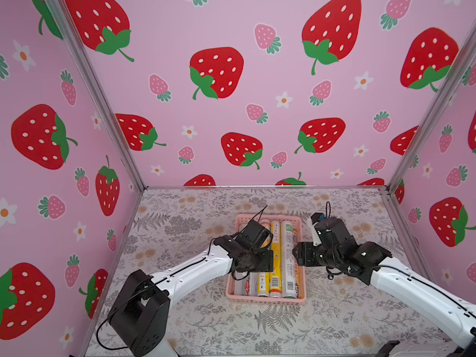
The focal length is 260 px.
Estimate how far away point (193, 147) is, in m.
1.113
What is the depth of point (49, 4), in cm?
70.5
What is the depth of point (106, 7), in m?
0.740
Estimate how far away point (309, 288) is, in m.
0.924
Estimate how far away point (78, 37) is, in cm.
78.5
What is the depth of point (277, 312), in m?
0.872
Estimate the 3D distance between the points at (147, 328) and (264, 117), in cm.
83.1
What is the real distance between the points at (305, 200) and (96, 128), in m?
0.872
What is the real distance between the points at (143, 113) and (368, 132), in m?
0.891
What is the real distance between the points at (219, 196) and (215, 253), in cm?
64.8
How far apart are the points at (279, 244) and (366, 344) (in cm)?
41.5
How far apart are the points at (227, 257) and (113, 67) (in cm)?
74.6
